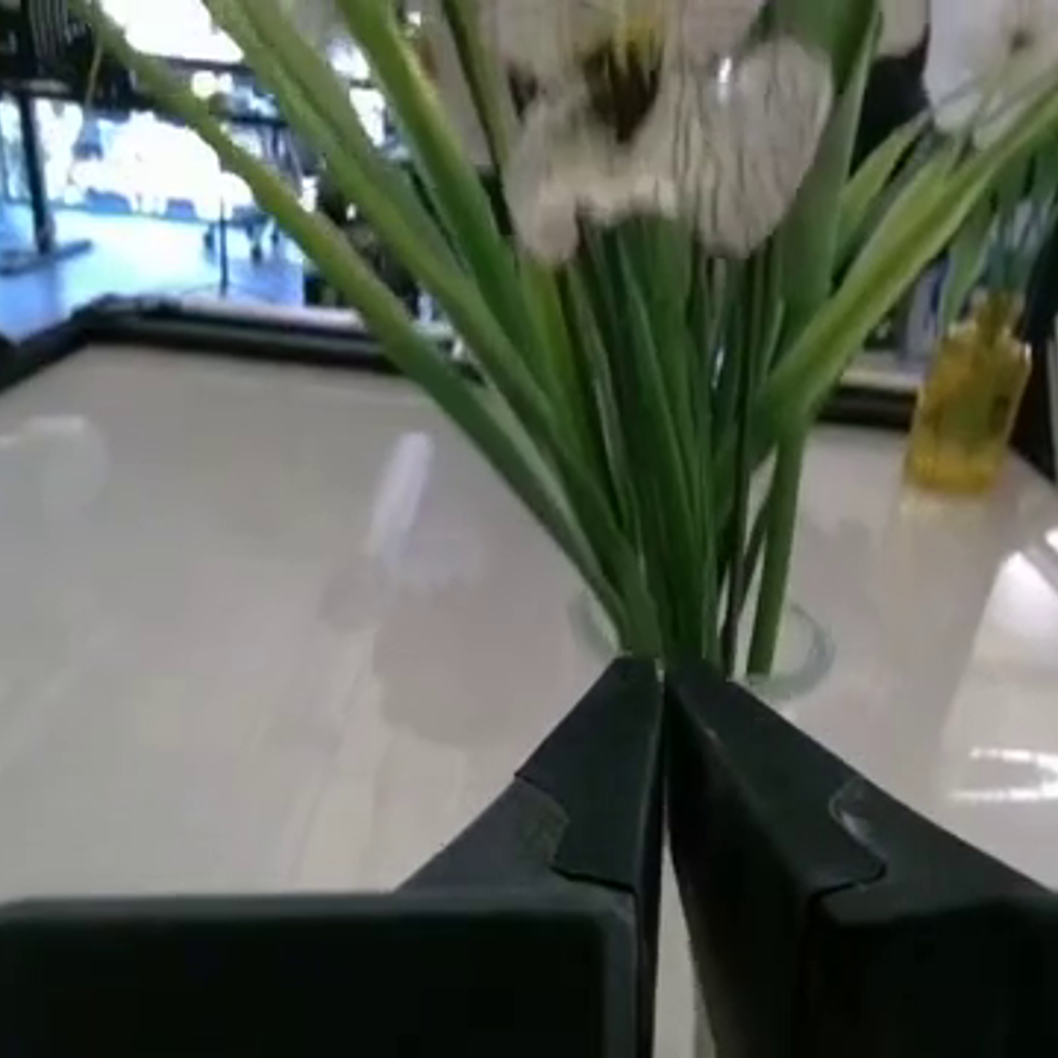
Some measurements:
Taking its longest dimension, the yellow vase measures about 14.0cm.
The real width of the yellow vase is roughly 6.3cm.
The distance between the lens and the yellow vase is 65.4cm.
